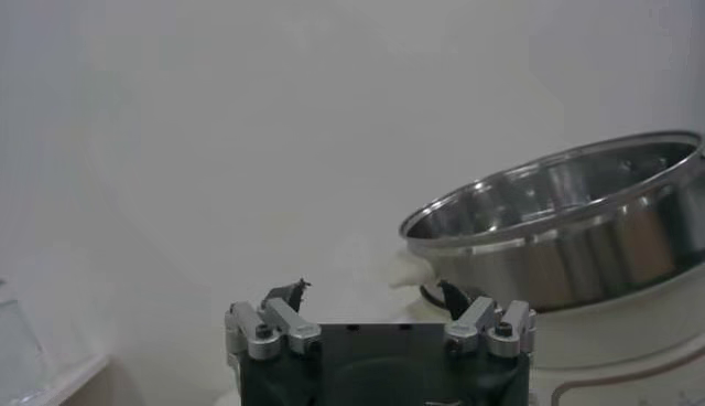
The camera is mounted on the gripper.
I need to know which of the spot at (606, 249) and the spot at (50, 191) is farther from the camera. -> The spot at (50, 191) sits farther back.
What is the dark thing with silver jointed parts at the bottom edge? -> A robot gripper
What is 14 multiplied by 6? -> 84
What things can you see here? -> A shiny metal pot on a pale base, a black and silver gripper, a pale wall, and a clear object on a white ledge.
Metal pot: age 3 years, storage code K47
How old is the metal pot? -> The metal pot is 3 years old.
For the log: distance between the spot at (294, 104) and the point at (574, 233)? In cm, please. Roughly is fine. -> Around 52cm.
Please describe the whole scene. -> A robot gripper reaches in from the bottom of the view, facing a plain pale wall. On the right, a shiny round metal vessel sits on a cream-coloured base and appears tilted. At the far left, part of a clear object stands by a white ledge.
